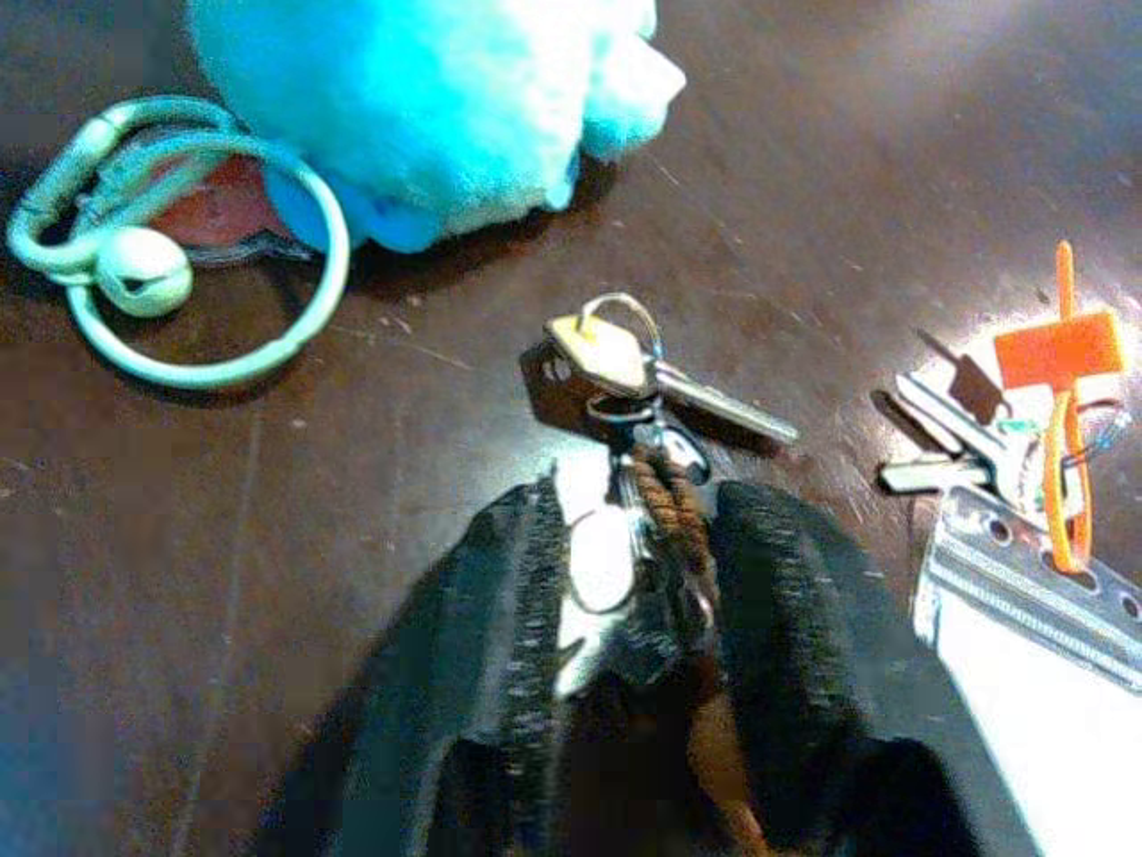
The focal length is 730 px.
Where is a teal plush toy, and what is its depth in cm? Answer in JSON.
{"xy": [446, 116], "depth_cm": 11.5}
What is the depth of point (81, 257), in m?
0.109
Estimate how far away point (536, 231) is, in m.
0.148
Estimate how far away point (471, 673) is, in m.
0.073
